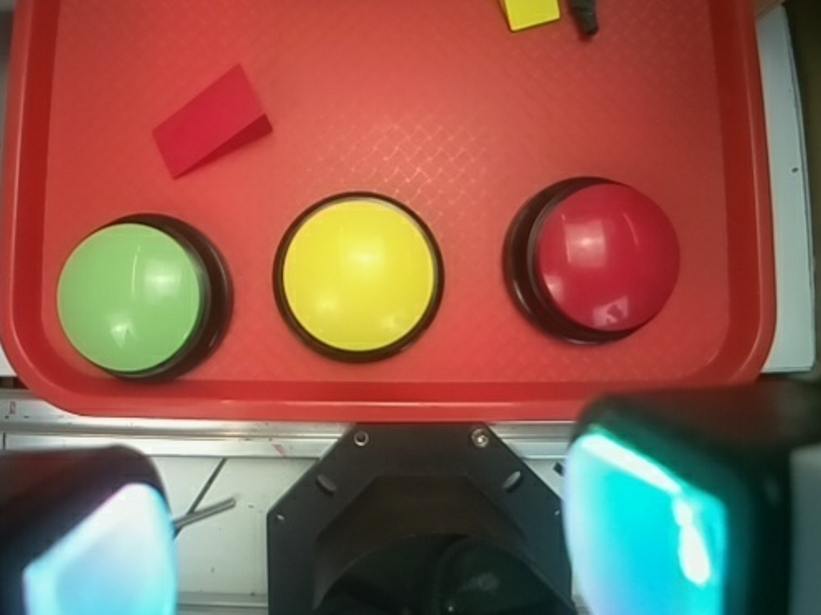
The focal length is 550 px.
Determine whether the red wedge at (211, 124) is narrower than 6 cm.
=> yes
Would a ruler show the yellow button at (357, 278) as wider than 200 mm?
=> no
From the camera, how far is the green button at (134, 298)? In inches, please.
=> 10.1
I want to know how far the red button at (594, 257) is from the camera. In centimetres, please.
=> 25.7
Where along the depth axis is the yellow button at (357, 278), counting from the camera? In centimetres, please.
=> 25.6
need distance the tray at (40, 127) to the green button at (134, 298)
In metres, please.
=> 0.122
